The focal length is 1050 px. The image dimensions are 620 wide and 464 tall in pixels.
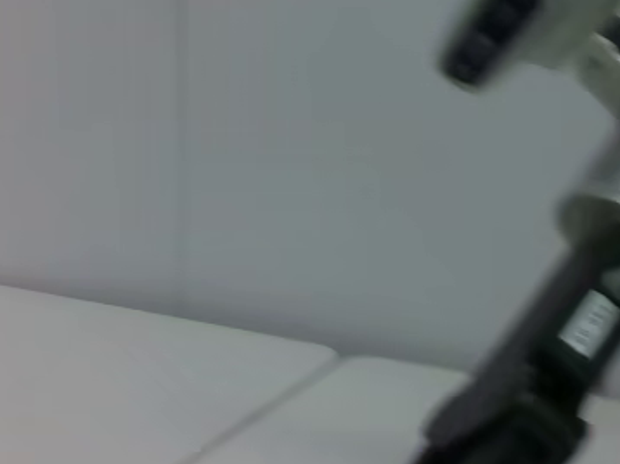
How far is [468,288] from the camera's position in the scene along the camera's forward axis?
857mm

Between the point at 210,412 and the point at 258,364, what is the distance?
109 millimetres

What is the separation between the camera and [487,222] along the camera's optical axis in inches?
33.14

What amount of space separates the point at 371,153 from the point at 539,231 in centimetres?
14.9

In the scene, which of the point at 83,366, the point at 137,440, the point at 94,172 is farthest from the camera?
the point at 94,172

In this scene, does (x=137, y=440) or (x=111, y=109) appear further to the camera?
(x=111, y=109)

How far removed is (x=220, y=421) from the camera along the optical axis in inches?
28.37

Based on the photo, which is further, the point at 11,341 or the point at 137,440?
the point at 11,341

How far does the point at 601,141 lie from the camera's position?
2.625 ft

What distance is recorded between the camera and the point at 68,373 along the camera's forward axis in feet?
2.609

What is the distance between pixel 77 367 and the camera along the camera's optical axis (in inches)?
31.85

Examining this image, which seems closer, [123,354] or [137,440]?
[137,440]

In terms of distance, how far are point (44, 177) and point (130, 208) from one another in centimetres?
9.4

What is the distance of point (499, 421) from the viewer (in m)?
0.380

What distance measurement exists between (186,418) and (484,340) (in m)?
0.266

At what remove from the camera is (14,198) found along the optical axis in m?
1.003

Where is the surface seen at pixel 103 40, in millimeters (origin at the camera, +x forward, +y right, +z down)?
(939, -185, -171)

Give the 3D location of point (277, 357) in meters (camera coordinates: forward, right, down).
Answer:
(0.859, -0.026, 0.102)

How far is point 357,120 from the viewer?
2.844 feet

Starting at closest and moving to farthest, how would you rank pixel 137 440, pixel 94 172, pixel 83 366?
1. pixel 137 440
2. pixel 83 366
3. pixel 94 172

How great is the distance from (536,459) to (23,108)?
722mm

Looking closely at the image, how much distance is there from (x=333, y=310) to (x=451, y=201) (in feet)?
0.467

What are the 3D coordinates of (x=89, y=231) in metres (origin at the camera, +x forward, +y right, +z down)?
(0.981, -0.206, -0.001)
